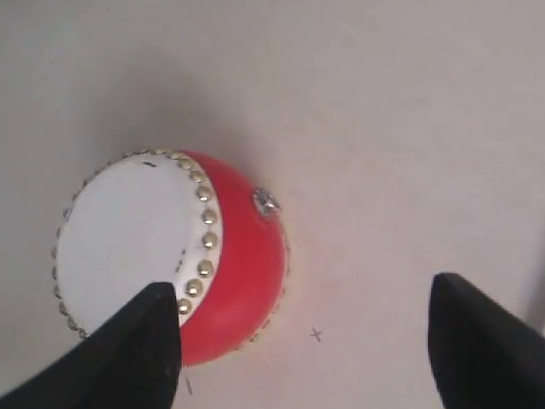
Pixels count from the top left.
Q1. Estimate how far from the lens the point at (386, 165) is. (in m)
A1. 0.362 metres

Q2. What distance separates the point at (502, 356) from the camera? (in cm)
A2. 8.3 centimetres

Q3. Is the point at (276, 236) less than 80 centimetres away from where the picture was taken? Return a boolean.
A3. True

